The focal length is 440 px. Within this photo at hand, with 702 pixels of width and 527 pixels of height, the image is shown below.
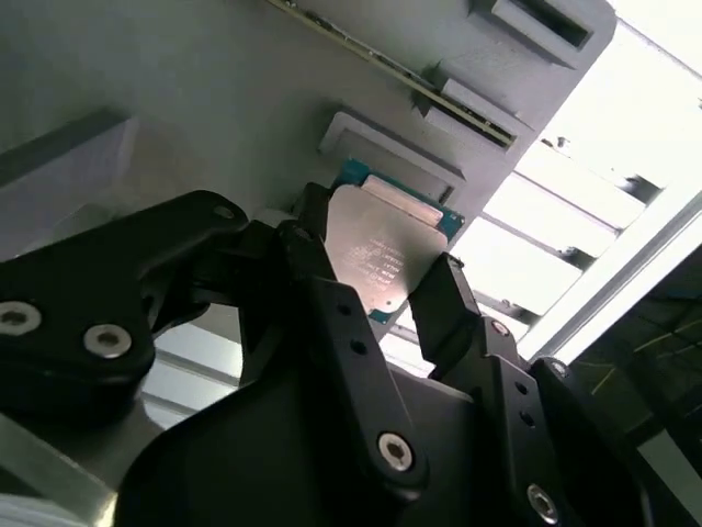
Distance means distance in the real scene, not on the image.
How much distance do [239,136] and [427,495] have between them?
5.84 inches

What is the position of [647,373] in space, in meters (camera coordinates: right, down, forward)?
(0.885, 0.334, 1.273)

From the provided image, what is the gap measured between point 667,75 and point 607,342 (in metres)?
1.321

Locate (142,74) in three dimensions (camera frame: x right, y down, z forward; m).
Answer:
(-0.078, -0.070, 0.161)

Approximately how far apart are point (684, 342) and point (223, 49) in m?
1.573

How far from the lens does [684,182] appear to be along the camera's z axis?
18.6cm

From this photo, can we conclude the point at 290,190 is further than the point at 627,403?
No

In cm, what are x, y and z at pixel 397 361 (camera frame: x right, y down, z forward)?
(2.7, 5.7, 24.5)

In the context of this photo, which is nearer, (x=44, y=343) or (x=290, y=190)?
(x=44, y=343)

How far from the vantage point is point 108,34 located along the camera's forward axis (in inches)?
6.08

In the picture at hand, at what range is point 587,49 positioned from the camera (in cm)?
13.3

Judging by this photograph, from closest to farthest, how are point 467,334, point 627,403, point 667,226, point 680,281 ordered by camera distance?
point 467,334 → point 667,226 → point 680,281 → point 627,403

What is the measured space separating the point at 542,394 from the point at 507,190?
10.8 centimetres

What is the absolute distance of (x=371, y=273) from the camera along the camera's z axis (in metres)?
0.150

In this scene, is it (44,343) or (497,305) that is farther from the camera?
(497,305)

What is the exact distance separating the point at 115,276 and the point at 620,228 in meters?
0.208

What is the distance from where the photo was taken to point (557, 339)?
234 mm

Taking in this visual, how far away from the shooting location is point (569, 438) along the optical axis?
0.096m

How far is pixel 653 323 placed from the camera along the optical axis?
123.7 cm

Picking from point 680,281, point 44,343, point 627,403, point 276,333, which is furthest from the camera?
point 627,403

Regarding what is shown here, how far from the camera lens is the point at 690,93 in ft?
0.551

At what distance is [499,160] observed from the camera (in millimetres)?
174

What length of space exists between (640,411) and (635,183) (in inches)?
64.45
